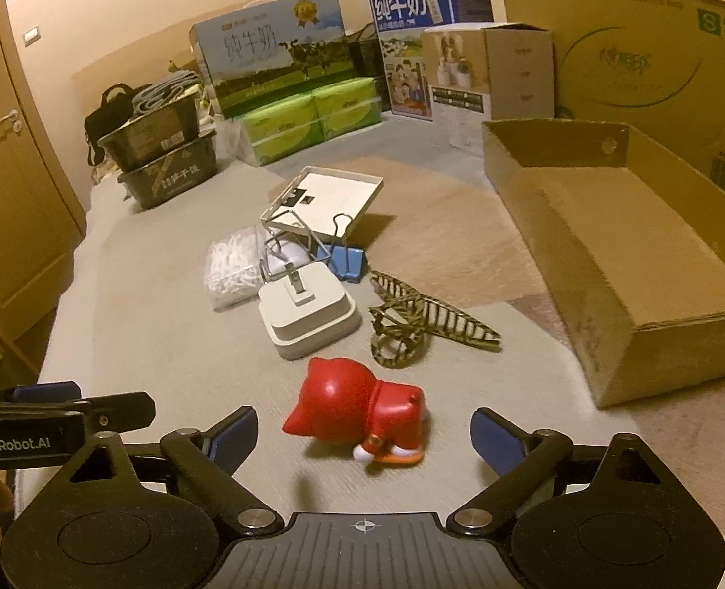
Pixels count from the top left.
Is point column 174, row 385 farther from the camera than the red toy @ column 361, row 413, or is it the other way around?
point column 174, row 385
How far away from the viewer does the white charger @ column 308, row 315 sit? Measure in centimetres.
24.0
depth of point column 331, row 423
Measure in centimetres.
17.4
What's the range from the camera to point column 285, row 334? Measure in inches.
9.5
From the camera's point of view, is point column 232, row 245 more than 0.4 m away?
no
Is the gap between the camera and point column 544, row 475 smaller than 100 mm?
yes
